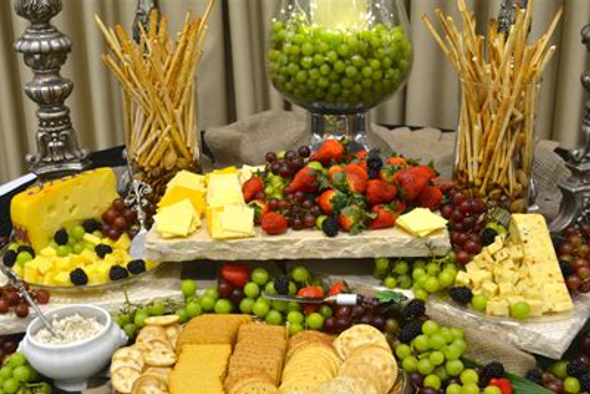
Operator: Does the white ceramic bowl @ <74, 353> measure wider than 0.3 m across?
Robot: no
